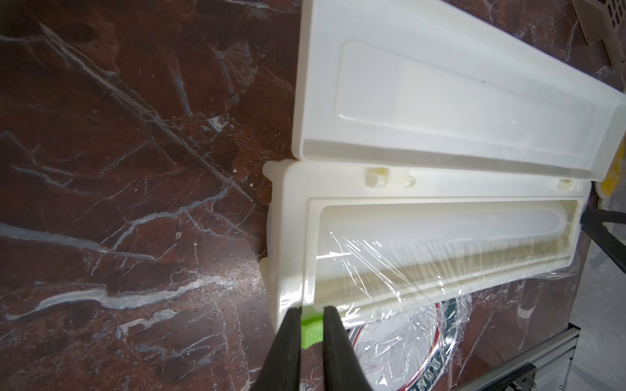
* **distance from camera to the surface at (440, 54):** 0.102 m.
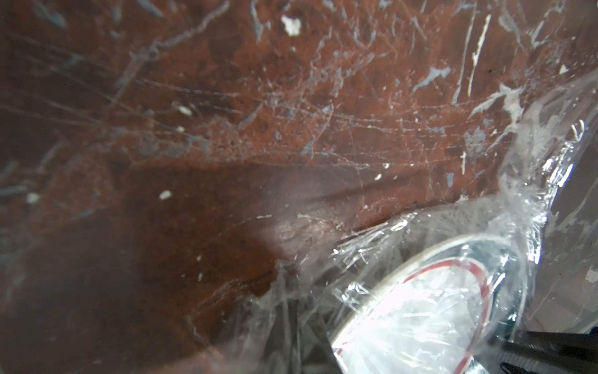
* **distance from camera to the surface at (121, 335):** 0.074 m.
